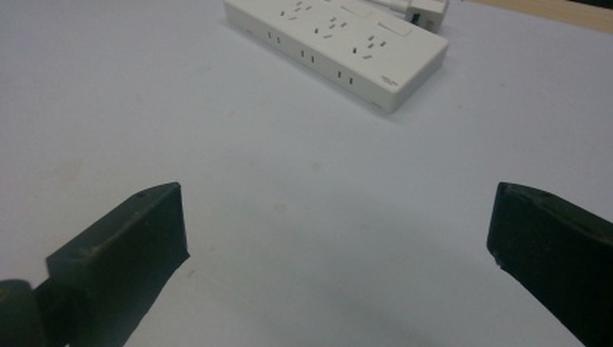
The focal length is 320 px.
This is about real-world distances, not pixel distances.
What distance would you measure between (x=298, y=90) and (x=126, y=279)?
0.24m

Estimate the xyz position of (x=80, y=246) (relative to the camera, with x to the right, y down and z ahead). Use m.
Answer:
(-0.043, 0.014, 0.060)

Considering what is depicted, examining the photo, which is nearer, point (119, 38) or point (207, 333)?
point (207, 333)

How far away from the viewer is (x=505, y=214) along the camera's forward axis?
8.5cm

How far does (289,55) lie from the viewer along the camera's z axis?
302 mm

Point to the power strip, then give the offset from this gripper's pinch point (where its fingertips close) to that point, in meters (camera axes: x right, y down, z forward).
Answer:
(340, 41), offset (0.022, -0.123, 0.164)

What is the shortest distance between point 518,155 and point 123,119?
32.0 centimetres

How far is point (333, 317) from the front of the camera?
0.18 m

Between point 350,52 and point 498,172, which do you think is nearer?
point 498,172

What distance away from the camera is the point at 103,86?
292 mm

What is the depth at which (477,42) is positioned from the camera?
307mm

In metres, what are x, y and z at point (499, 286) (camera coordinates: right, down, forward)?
(0.115, 0.068, 0.186)

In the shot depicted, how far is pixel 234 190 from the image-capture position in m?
0.23

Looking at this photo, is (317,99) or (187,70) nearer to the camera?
(317,99)

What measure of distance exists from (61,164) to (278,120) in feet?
0.57

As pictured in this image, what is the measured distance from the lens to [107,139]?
256mm

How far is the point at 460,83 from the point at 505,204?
229mm

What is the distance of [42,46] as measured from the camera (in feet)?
1.08
